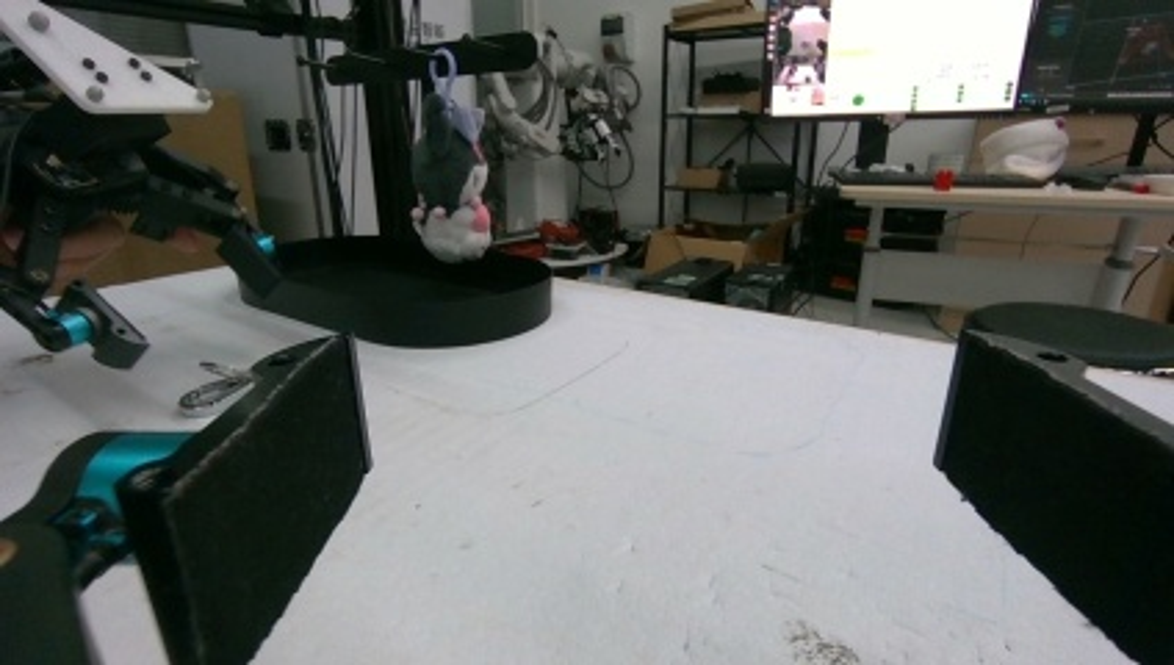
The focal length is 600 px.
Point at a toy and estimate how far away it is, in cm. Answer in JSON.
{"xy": [449, 170], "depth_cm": 45.1}
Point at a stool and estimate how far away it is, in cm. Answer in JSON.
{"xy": [1114, 339], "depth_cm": 92.7}
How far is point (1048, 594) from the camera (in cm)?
18.2
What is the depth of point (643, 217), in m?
3.489
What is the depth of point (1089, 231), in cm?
190.6
